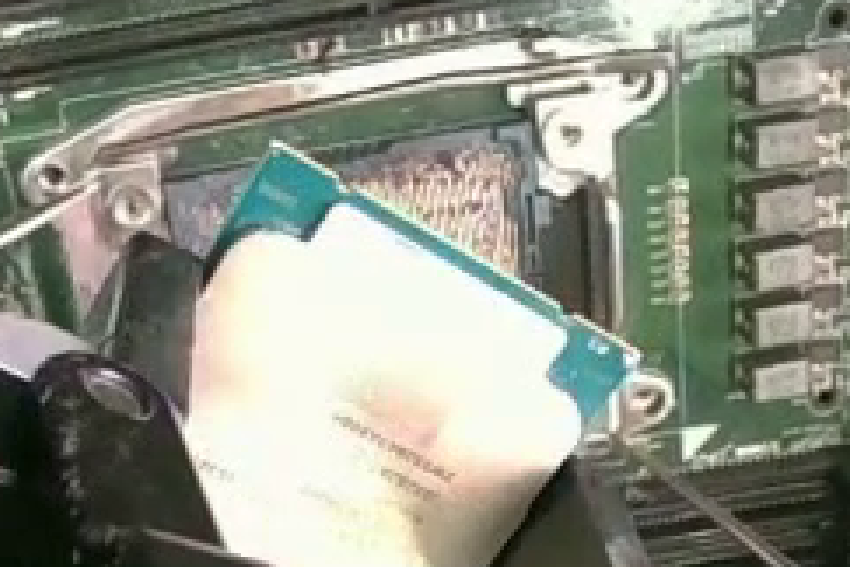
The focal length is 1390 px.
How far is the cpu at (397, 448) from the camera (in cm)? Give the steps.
Physical size ≈ 4.3 cm
Endpoints: (201, 294), (509, 536)
Size in the image = sqrt((509 - 201)^2 + (536 - 294)^2) = 392 px
Distance = focal length * physical size / size in the image = 1390 * 4.3 / 392 = 15.2 cm
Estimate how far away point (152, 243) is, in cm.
14.8
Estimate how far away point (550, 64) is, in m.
0.219
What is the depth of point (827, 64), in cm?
22.1
